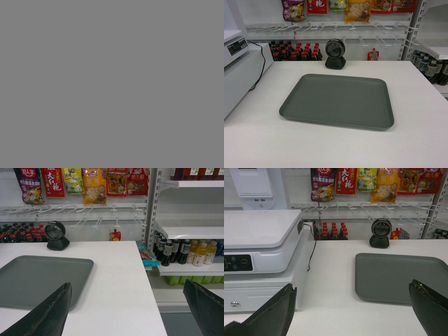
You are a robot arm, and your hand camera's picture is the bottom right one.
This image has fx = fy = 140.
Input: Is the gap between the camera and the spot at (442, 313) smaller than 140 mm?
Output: yes
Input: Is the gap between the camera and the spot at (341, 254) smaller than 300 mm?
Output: no
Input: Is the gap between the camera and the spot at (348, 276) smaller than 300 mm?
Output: no
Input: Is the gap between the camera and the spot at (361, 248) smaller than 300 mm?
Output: no
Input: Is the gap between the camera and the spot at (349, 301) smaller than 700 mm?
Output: yes
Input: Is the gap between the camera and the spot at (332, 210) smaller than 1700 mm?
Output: yes
